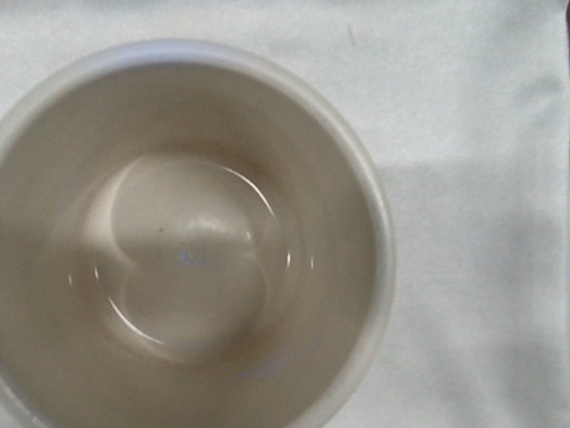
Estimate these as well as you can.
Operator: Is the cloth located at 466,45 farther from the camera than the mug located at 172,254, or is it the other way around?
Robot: The cloth.
